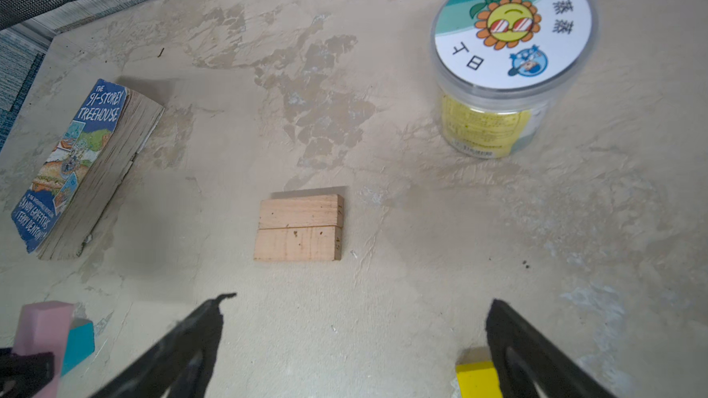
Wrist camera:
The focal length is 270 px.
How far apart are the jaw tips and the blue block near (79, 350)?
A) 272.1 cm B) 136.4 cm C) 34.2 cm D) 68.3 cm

C

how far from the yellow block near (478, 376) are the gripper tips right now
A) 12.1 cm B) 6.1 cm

A

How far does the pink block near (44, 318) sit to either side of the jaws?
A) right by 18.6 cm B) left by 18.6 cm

B

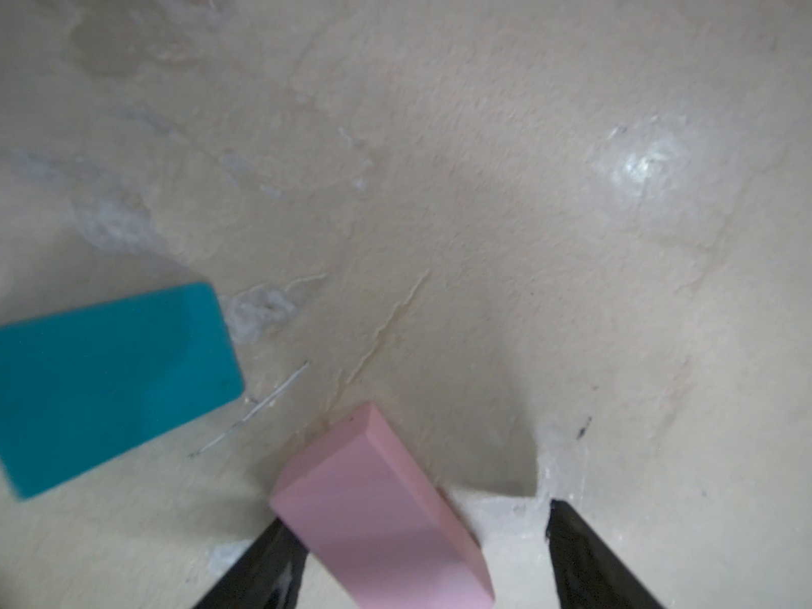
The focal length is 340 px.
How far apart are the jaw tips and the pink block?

2.2 cm.

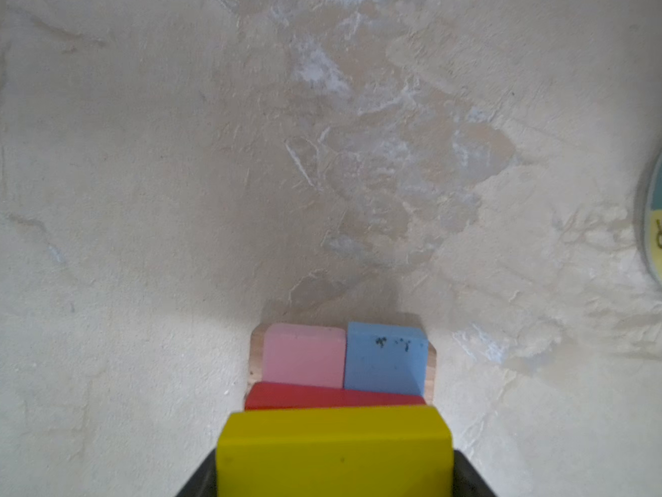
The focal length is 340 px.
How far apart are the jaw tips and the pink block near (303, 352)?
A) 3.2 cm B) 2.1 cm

A

